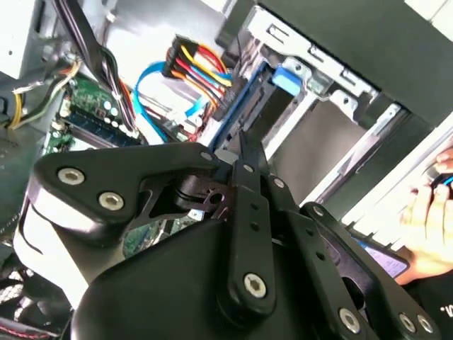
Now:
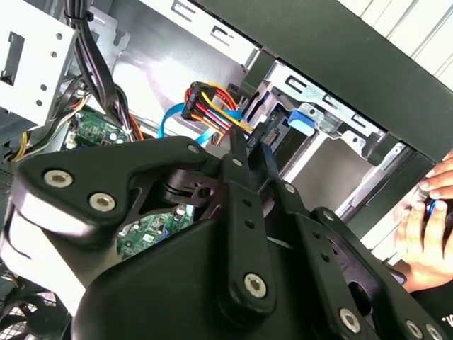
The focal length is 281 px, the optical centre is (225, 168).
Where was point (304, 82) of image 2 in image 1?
[285, 31]
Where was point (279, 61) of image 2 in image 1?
[258, 7]
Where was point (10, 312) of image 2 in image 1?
[10, 276]
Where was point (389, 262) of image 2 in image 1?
[392, 247]
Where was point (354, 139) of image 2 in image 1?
[345, 101]
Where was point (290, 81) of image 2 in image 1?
[271, 30]
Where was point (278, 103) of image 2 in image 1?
[265, 62]
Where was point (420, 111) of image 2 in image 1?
[417, 67]
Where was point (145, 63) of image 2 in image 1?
[139, 29]
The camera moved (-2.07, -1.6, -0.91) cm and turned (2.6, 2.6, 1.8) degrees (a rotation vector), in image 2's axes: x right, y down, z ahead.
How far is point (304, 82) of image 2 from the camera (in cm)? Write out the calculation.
Match in image 1: (285, 31)
Lens distortion: small
With the camera's turn undone = (285, 31) rotated by (-2.6, -2.6, -1.8) degrees = (267, 46)
Shift in x = 267 - 304 = -37 px
Pixels from centre = 267 - 225 = 42 px
Depth = (focal length · move right - pixels from centre · move ahead) / shift = (281 · (-2.07) - 42 · (-0.91)) / (-37) = (-581.67 - (-38.22)) / (-37) = -543.45 / (-37) = 14.7 cm
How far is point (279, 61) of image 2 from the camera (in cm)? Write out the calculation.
Match in image 1: (258, 7)
Lens distortion: small
With the camera's turn undone = (258, 7) rotated by (-2.6, -2.6, -1.8) degrees = (240, 23)
Shift in x = 240 - 279 = -39 px
Pixels from centre = 240 - 225 = 15 px
Depth = (focal length · move right - pixels from centre · move ahead) / shift = (281 · (-2.07) - 15 · (-0.91)) / (-39) = (-581.67 - (-13.65)) / (-39) = -568.02 / (-39) = 14.6 cm
